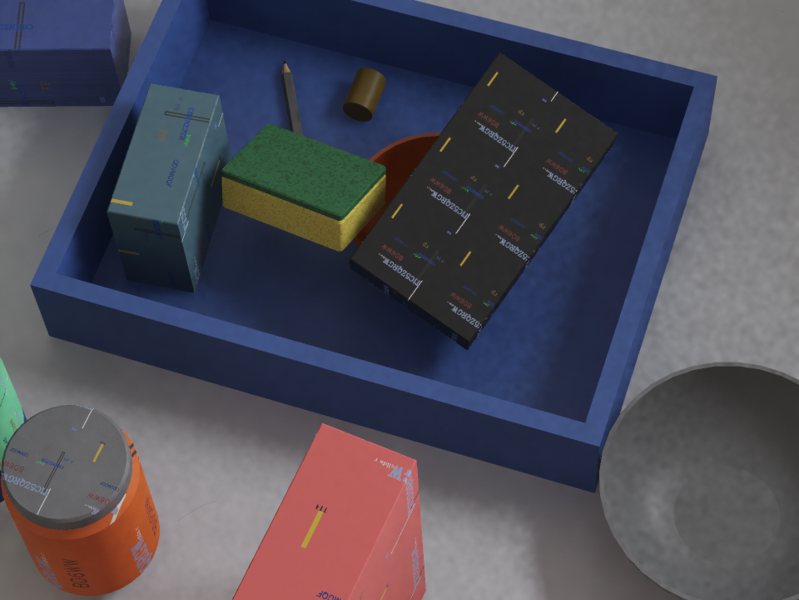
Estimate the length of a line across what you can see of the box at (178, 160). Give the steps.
Physical size ≈ 14.4 cm
Endpoints: (141, 282), (200, 91)
Size in pixels = √((200 - 141)² + (282 - 91)²) = 200 px
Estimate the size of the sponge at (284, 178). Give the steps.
Physical size ≈ 10.6 cm
Endpoints: (232, 158), (375, 213)
Size in pixels = √((375 - 232)² + (213 - 158)²) = 153 px
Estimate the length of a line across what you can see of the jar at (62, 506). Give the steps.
Physical size ≈ 8.4 cm
Endpoints: (17, 525), (143, 475)
Size in pixels = √((143 - 17)² + (525 - 475)²) = 136 px
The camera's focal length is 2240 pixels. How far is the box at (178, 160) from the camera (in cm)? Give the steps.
Distance from the camera = focal length × physical size / size in pixels = 2240 × 14.4 / 200 = 161.3 cm
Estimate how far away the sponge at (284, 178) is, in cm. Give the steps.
Distance from the camera = focal length × physical size / size in pixels = 2240 × 10.6 / 153 = 155.2 cm
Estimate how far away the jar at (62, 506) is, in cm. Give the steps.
Distance from the camera = focal length × physical size / size in pixels = 2240 × 8.4 / 136 = 138.4 cm
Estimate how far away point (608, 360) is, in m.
1.476
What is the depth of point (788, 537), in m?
1.487
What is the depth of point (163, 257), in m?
1.556
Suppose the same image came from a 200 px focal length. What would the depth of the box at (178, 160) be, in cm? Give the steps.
Distance from the camera = focal length × physical size / size in pixels = 200 × 14.4 / 200 = 14.4 cm
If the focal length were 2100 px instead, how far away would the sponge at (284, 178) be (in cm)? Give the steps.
Distance from the camera = focal length × physical size / size in pixels = 2100 × 10.6 / 153 = 145.5 cm
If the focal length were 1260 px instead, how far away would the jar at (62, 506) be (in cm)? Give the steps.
Distance from the camera = focal length × physical size / size in pixels = 1260 × 8.4 / 136 = 77.8 cm
